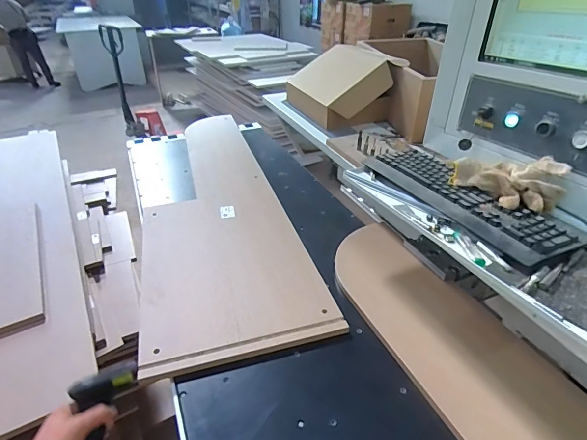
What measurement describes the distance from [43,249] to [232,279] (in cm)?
52.6

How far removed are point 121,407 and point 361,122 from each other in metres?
1.278

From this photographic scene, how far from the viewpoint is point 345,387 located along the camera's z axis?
2.155ft

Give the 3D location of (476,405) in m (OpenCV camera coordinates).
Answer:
(0.308, 0.314, 0.633)

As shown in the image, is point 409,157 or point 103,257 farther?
point 103,257

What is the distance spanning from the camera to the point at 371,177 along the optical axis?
2.827 ft

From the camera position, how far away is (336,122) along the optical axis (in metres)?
1.249

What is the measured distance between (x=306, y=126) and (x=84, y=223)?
90.0cm

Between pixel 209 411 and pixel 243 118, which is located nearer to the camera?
pixel 209 411

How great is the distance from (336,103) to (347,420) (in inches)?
36.98

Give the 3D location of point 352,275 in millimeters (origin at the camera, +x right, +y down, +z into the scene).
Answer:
(136, 128, 856)

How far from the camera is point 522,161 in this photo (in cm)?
73.4

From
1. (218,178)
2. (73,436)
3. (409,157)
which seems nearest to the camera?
(73,436)

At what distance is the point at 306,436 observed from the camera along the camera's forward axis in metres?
0.586

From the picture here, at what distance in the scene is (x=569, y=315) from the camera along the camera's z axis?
0.513 metres

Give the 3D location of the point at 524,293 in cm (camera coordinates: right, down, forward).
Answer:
(32.9, 10.5, 54.0)

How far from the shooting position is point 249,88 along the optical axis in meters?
2.661

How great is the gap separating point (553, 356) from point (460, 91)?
70.8cm

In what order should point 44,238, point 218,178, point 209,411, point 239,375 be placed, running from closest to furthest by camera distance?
point 209,411
point 239,375
point 44,238
point 218,178

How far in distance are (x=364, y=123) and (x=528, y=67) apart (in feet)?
2.036

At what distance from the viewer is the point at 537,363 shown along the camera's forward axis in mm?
695

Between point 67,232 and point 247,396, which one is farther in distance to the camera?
point 67,232

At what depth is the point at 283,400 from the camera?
635 millimetres
